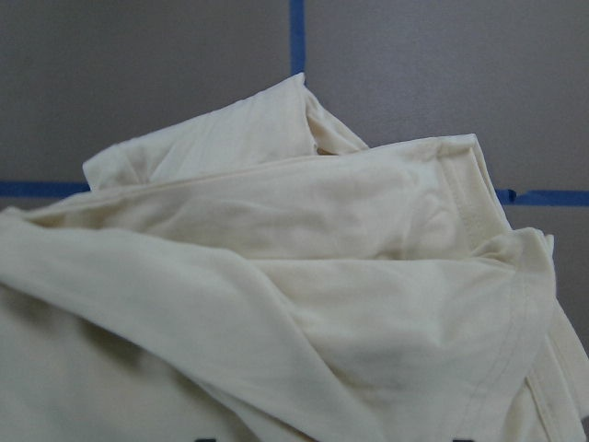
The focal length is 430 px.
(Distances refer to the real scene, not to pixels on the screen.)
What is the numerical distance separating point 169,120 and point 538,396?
0.26 m

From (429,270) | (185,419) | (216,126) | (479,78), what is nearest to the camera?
(185,419)

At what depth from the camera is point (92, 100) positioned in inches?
10.60

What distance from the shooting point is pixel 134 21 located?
286 mm

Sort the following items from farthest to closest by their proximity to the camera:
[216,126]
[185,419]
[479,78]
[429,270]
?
[479,78]
[216,126]
[429,270]
[185,419]

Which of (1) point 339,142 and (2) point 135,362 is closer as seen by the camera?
(2) point 135,362

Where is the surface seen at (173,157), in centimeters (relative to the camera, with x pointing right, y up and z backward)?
(-7.0, 3.6, -24.5)

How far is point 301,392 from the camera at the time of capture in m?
0.20

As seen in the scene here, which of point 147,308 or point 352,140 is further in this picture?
point 352,140

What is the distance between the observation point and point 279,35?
286 mm

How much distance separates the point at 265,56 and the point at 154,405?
0.22 metres

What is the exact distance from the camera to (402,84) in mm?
278

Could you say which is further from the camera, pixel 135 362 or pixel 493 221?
pixel 493 221

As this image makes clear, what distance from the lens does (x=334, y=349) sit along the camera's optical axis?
0.21 m

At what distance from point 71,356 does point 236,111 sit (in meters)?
0.16

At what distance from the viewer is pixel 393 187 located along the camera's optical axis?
24.5 centimetres

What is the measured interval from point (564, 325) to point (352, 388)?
0.13 meters

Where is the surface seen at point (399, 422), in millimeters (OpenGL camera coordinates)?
(51, -99, -208)

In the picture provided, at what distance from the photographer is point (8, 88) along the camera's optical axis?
270 millimetres

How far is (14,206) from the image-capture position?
0.25 metres

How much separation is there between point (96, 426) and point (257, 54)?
0.23m

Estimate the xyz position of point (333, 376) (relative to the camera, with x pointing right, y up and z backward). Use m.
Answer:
(0.018, -0.076, -0.207)

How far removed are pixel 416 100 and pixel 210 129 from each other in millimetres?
133
